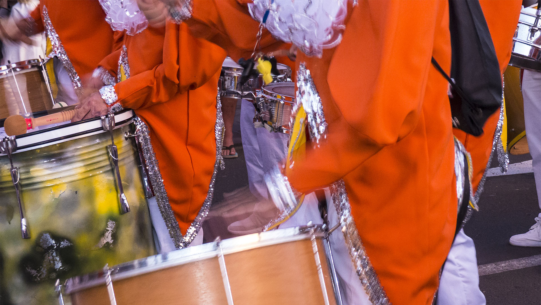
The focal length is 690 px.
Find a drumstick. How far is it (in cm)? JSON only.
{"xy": [32, 122], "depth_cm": 203.6}
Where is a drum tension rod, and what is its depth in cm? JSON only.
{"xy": [115, 161], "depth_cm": 207.2}
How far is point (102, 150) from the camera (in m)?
2.05
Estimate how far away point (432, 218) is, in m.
1.61
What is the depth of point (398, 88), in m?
1.42
